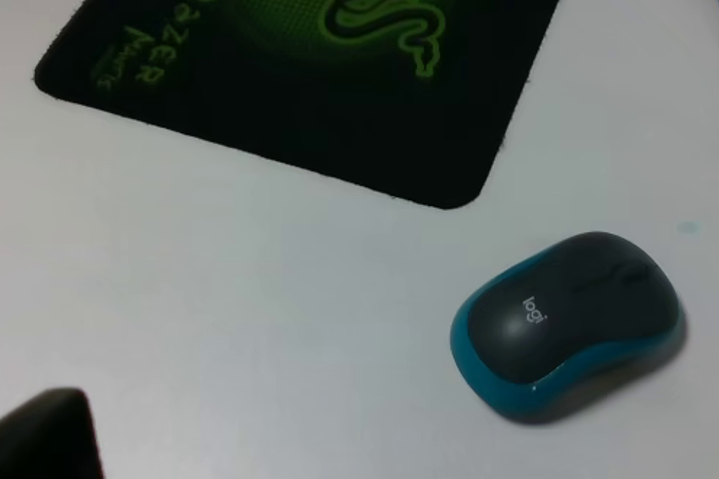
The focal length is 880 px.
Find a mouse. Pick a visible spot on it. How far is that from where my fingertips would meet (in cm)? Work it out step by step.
Where the fingertips would meet: pixel (453, 440), depth ≈ 12.4 cm
Mouse: pixel (567, 321), depth ≈ 33.7 cm
Forward = object depth − fingertip depth = 33.7 − 12.4 = 21.3 cm
Right of the fingertips ≈ 4.9 cm
Down from the fingertips ≈ 0.6 cm
Distance = √(forward² + right² + down²) = √(21.3² + 4.9² + 0.6²) = 21.9 cm
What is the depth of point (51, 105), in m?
0.46
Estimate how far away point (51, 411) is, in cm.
9.7
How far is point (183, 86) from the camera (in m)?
0.46
